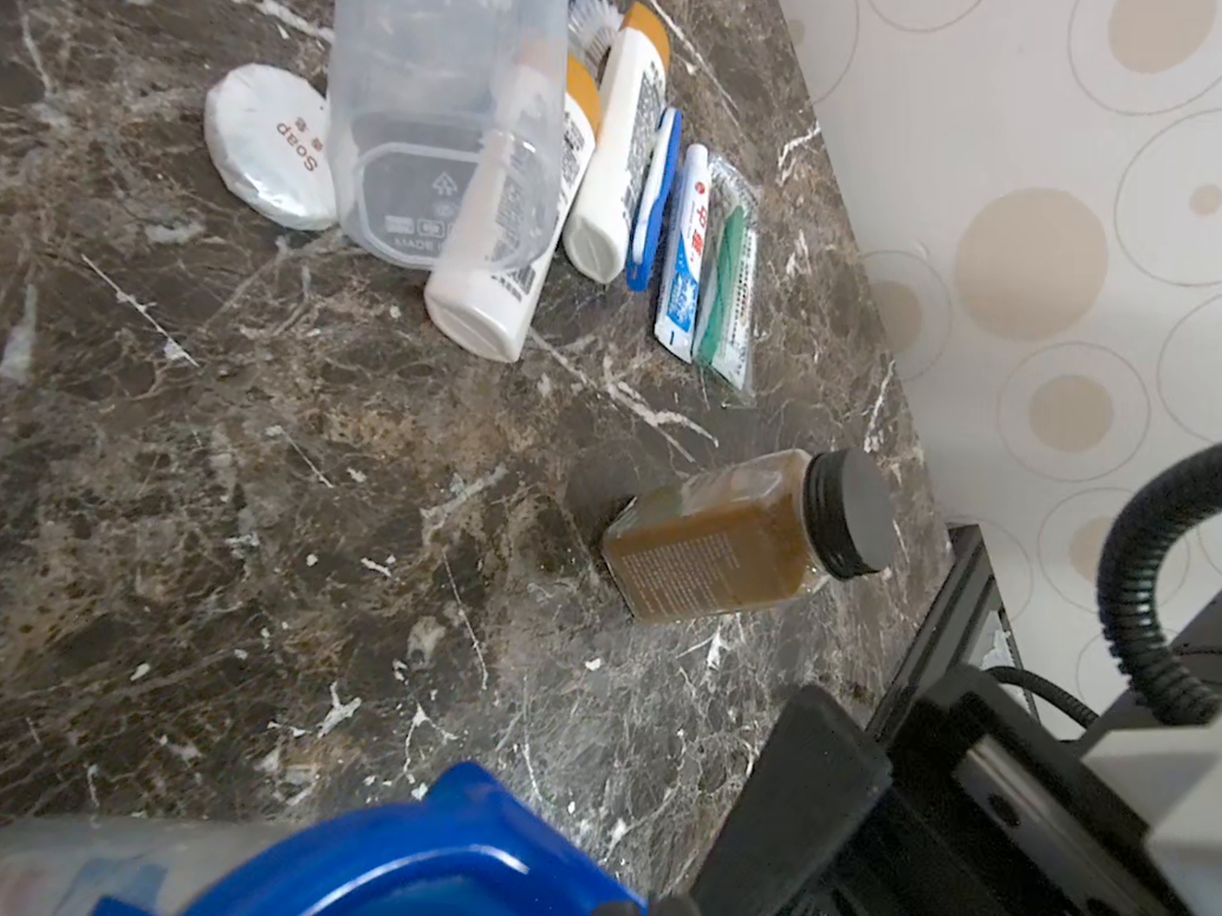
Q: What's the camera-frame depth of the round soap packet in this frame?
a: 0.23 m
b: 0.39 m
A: a
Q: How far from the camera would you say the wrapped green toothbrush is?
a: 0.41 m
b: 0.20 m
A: a
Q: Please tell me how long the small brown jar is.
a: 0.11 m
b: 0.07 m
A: a
